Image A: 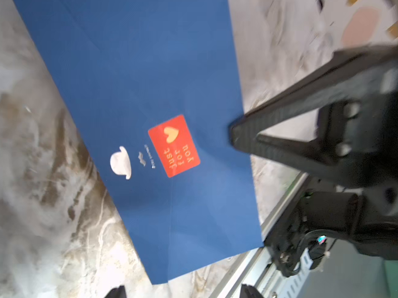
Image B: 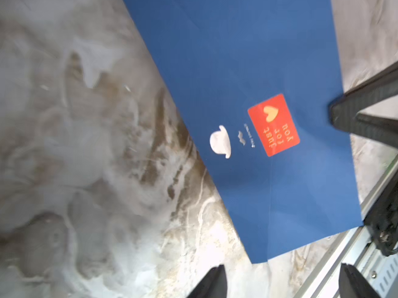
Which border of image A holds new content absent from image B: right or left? right
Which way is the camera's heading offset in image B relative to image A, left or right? left
